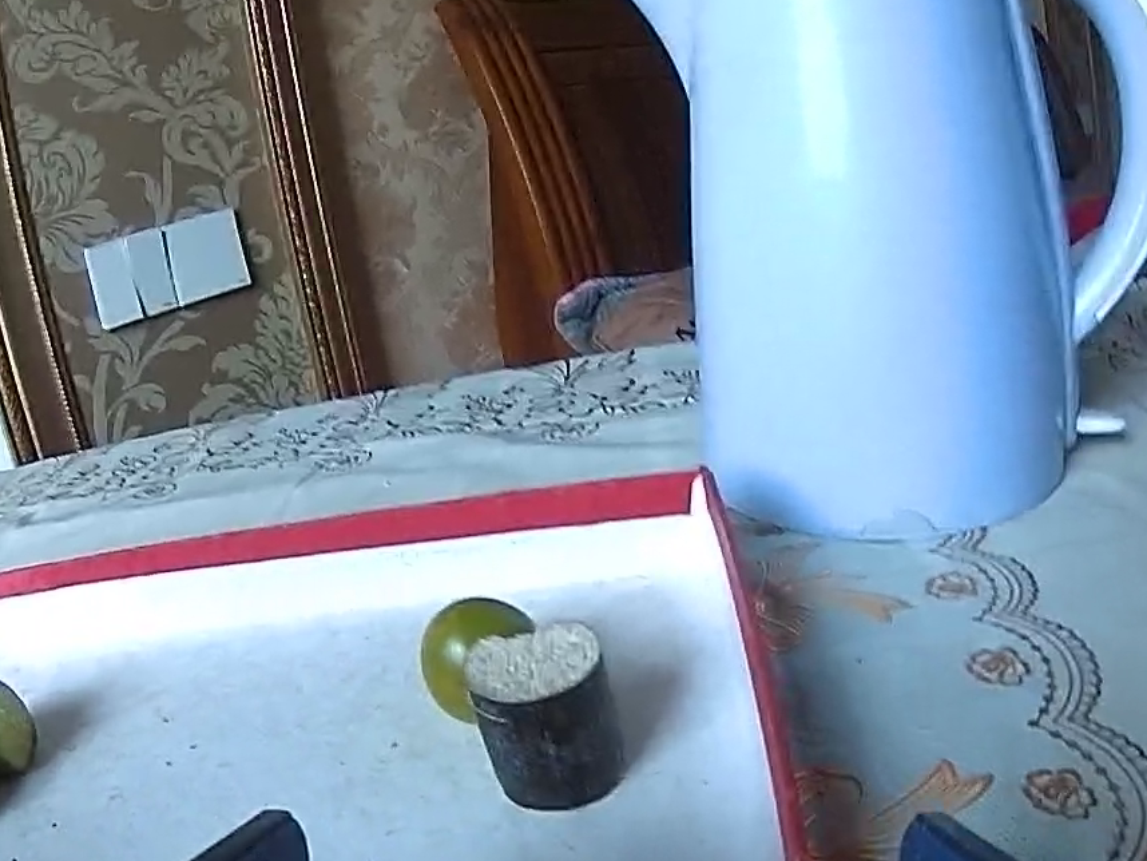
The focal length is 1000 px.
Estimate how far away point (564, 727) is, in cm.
22.4
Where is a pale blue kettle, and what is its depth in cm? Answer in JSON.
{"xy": [897, 310], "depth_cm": 32.1}
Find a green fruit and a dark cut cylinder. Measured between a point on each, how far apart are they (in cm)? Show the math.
Green fruit: pixel (481, 618), depth ≈ 25.6 cm
Dark cut cylinder: pixel (540, 690), depth ≈ 22.1 cm
Offset in the image plane ≈ 2.3 cm
Depth offset = 25.6 - 22.1 = 3.5 cm
Straight-line distance = sqrt(offset in the image plane^2 + depth offset^2) = sqrt(2.3^2 + 3.5^2) = 4.2 cm
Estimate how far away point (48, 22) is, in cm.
77.2
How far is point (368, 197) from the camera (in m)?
1.13
